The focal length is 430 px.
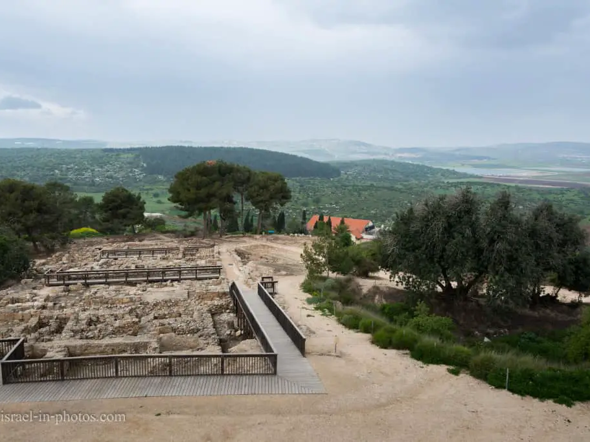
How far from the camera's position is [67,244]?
4213 centimetres

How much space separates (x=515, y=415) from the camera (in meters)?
11.4

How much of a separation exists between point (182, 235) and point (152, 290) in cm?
2425

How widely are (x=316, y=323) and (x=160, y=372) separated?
25.4 ft

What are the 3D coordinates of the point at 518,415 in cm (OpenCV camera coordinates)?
(605, 526, 1145)

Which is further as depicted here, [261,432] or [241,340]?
[241,340]

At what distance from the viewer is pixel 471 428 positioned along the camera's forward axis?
10.8 m

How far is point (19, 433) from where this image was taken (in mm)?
10187

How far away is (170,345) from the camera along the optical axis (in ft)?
55.4

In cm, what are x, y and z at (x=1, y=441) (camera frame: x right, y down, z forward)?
(-665, 499, 987)

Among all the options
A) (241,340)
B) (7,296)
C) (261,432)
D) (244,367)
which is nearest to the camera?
(261,432)

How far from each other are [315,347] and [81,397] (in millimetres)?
7899

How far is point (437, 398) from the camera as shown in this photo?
40.5ft

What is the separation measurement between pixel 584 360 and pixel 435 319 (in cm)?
567

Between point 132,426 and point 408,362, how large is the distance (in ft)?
29.7

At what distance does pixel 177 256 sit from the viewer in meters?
34.9

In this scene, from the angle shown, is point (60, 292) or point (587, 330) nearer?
point (587, 330)

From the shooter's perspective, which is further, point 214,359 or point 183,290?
point 183,290

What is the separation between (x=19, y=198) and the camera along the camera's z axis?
121ft

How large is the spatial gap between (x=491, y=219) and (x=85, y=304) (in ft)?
73.1

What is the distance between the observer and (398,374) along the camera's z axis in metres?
14.0

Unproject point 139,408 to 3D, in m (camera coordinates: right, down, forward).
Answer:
(-4.07, 4.91, 11.33)

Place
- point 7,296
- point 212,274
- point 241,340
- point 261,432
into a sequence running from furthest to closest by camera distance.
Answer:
1. point 212,274
2. point 7,296
3. point 241,340
4. point 261,432
